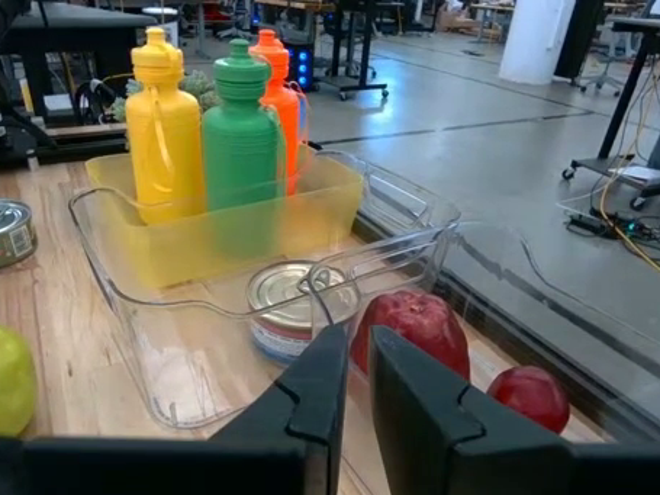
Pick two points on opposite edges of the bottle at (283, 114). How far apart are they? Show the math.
Actual size ≈ 15.8 cm
Opposite edges: (264, 29), (297, 176)
Size in pixels = √((297 − 264)² + (176 − 29)²) = 151 px
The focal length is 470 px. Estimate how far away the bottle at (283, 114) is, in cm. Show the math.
Distance = focal length × actual size / size in pixels = 470 × 15.8 / 151 = 49.2 cm
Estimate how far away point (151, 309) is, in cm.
40.2
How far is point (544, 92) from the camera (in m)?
5.69
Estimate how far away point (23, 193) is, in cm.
58.3
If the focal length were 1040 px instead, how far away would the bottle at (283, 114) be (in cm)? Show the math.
Distance = focal length × actual size / size in pixels = 1040 × 15.8 / 151 = 108.8 cm
